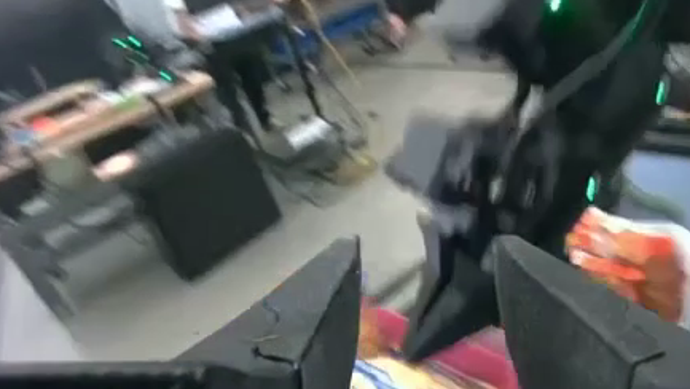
> Say which is more distant from the camera: the surface at column 576, row 98 or the surface at column 166, row 227.
My answer is the surface at column 166, row 227.
> Given the surface at column 113, row 209 and the surface at column 321, row 145, return the one closer to the camera.
The surface at column 113, row 209 is nearer.
> closest to cam between the surface at column 364, row 179 and the surface at column 309, row 353?
Closer: the surface at column 309, row 353
> For this image, determine the depth of the surface at column 48, row 220.
Maybe 2.6 m.
> What's the straight distance from the surface at column 364, row 179 over to the surface at column 321, row 145?
Around 0.7 m, point to point.
> how far apart the surface at column 576, row 98 and the surface at column 113, row 209
Just about 3.1 m.
